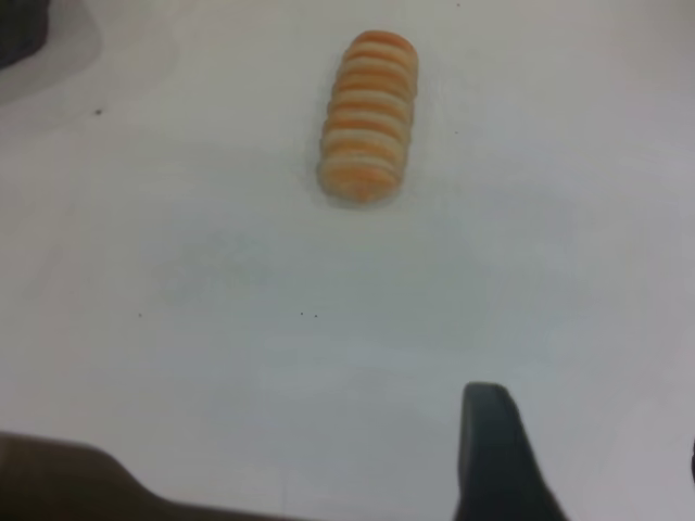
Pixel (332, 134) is 3.6 centimeters above the work surface.
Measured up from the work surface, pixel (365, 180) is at 3.4 centimeters.
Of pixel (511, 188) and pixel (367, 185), pixel (511, 188) is lower.
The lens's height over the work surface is 41.3 centimeters.
